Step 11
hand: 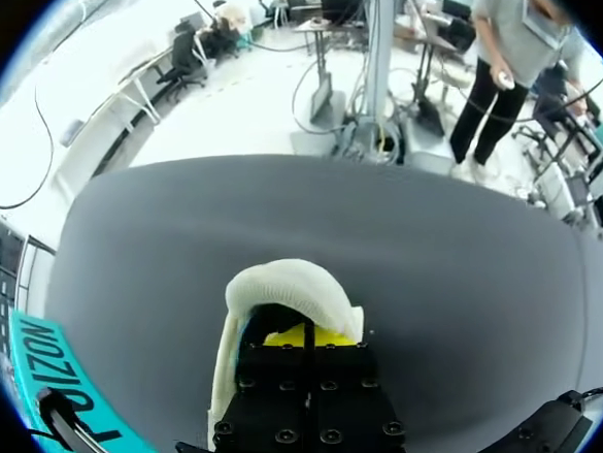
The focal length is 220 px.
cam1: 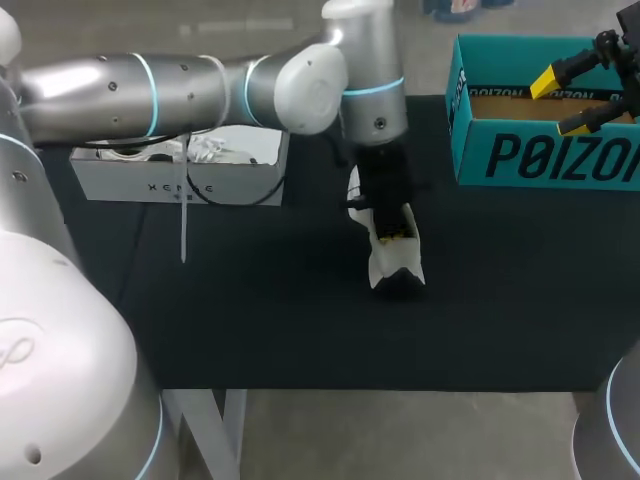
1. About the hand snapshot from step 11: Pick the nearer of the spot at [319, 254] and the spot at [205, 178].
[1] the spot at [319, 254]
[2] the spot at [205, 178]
[1] the spot at [319, 254]
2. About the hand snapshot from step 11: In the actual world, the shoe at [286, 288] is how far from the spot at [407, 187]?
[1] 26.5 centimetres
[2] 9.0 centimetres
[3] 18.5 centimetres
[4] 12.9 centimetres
[3] 18.5 centimetres
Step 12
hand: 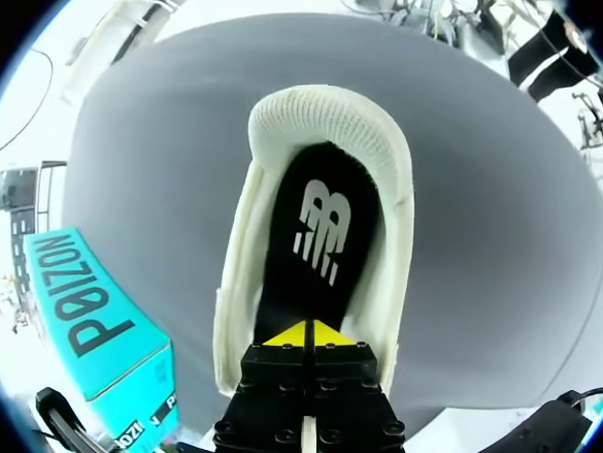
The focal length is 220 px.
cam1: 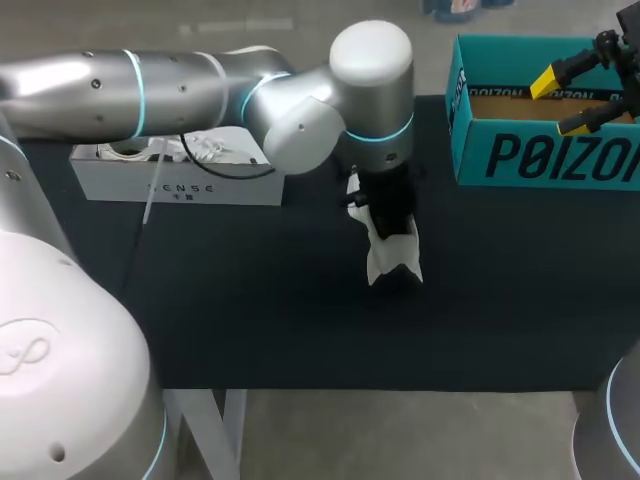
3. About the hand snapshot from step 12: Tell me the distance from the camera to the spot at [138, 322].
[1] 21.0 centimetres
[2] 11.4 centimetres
[1] 21.0 centimetres
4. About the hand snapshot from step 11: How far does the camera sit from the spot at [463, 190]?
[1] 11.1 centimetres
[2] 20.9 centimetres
[2] 20.9 centimetres
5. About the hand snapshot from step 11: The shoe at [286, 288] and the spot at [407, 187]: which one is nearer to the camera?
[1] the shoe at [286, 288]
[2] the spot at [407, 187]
[1] the shoe at [286, 288]
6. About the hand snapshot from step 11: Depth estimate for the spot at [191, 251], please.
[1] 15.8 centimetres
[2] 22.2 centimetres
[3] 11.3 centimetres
[2] 22.2 centimetres
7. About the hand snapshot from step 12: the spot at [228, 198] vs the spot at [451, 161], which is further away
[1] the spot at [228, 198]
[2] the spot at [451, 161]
[1] the spot at [228, 198]
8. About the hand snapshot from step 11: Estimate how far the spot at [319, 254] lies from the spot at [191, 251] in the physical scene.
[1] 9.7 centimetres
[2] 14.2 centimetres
[2] 14.2 centimetres
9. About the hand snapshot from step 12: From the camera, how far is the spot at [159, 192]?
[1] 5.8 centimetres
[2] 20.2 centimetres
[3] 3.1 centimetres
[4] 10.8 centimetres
[2] 20.2 centimetres
